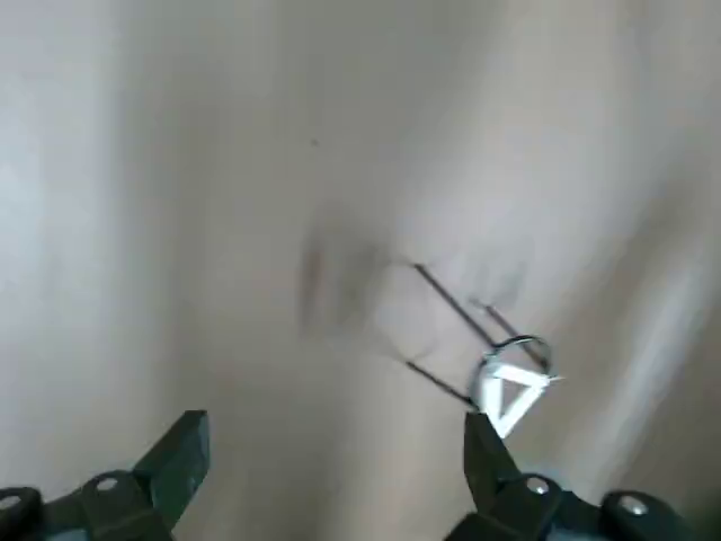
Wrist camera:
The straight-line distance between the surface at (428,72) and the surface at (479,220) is 15 cm.
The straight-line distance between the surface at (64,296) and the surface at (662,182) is 64 cm.
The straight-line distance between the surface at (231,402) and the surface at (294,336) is 9 cm.
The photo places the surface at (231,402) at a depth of 43 cm.
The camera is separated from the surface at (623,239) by 54 cm.
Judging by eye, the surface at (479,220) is 45 cm from the camera.
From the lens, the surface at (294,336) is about 42 cm away.
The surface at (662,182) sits 52 cm from the camera.
